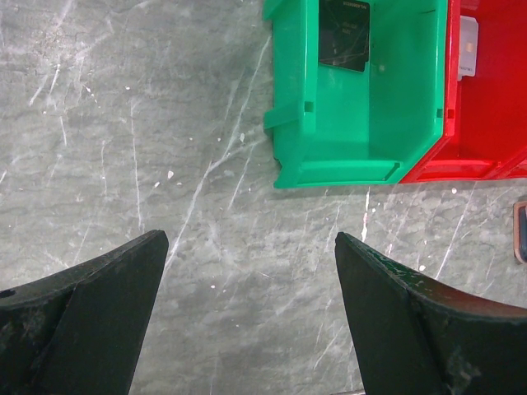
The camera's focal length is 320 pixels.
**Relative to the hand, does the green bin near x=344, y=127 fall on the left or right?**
Right.

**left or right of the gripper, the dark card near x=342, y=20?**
Right.

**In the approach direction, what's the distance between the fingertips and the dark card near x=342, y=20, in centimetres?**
23.1 cm.

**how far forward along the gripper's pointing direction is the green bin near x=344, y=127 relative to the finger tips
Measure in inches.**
6.7 in.

